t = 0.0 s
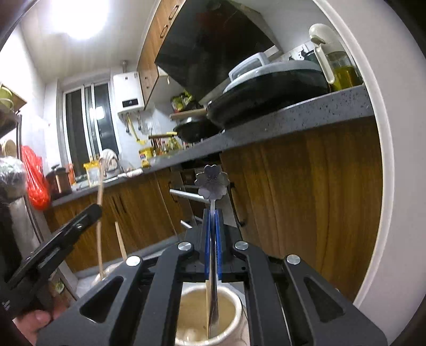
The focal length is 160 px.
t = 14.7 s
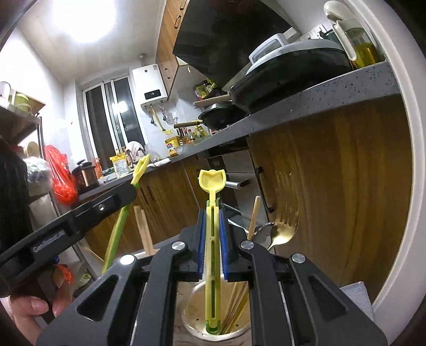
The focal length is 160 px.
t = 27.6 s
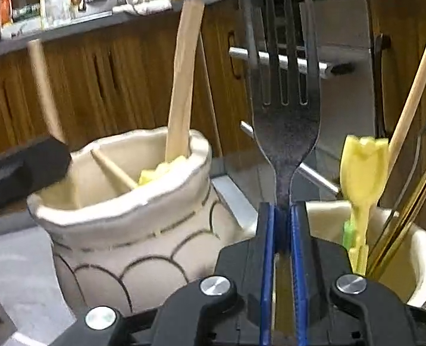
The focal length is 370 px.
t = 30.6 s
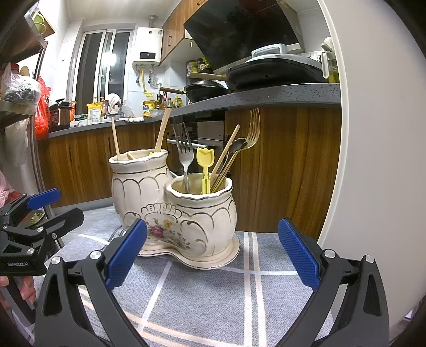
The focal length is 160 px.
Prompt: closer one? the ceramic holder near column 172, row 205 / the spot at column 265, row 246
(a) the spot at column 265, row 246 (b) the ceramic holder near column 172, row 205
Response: (b) the ceramic holder near column 172, row 205

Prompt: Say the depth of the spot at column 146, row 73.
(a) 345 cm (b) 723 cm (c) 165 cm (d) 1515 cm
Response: (c) 165 cm

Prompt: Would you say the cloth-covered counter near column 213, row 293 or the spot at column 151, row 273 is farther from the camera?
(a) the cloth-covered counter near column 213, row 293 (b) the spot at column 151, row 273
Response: (b) the spot at column 151, row 273

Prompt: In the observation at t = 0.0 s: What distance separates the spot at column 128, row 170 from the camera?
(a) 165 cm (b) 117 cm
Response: (a) 165 cm

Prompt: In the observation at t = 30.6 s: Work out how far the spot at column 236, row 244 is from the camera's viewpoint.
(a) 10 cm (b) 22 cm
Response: (b) 22 cm

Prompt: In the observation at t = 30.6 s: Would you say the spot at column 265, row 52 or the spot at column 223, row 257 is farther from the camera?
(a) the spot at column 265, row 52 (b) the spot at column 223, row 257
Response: (a) the spot at column 265, row 52

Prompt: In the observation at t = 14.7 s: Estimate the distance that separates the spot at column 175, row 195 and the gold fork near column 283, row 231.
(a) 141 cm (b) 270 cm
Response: (a) 141 cm

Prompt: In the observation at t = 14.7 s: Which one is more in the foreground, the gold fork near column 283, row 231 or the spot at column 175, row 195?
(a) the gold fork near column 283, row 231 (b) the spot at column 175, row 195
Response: (a) the gold fork near column 283, row 231

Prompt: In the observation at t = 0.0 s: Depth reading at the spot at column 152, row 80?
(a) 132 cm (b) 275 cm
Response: (a) 132 cm

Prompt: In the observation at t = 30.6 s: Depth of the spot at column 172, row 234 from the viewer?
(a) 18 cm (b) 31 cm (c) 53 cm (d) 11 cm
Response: (a) 18 cm

